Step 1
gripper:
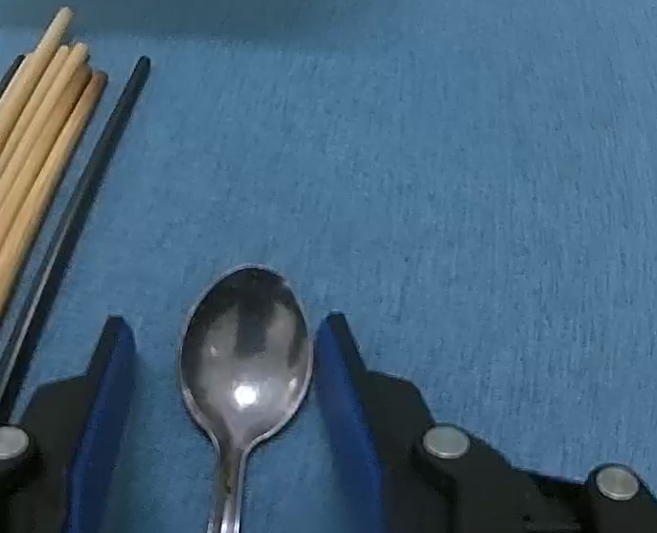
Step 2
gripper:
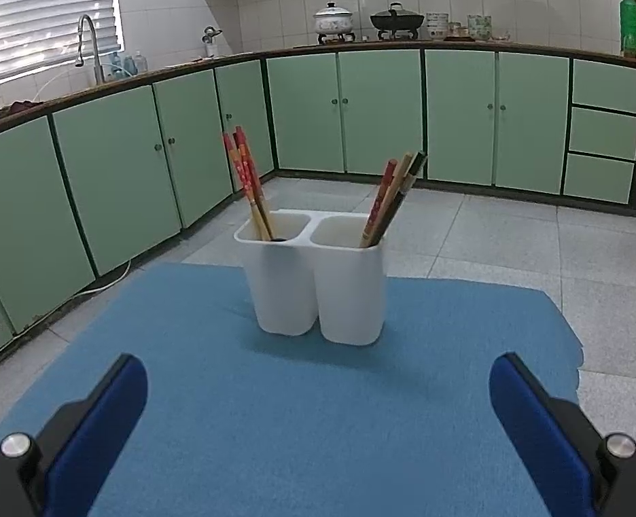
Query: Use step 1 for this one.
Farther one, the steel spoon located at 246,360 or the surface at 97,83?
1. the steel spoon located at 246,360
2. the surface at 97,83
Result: 2
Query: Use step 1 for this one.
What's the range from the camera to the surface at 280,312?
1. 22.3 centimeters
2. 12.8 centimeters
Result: 2
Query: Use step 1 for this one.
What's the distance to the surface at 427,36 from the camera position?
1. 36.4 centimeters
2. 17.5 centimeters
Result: 2
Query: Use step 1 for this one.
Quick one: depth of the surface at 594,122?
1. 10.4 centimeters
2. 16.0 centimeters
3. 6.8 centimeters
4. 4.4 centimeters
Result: 2
